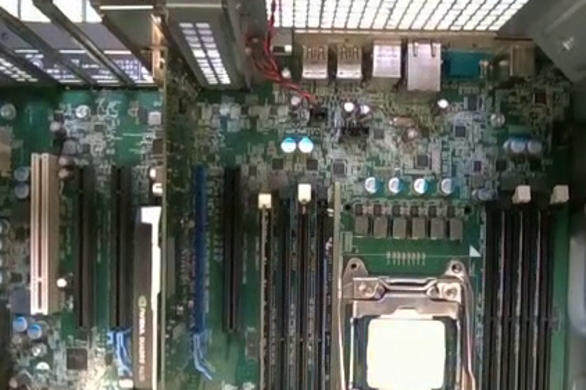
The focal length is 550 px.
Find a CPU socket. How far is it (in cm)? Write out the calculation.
Location: (407, 337)
Opposite edges: (344, 344), (472, 342)
Size in the image = sqrt((472 - 344)^2 + (344 - 342)^2) = 128 px
Real size ≈ 7.0 cm
Distance from the camera = focal length * real size / size in the image = 550 * 7.0 / 128 = 30.1 cm
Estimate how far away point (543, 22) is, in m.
0.23
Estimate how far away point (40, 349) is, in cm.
30.2
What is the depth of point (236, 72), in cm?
26.9
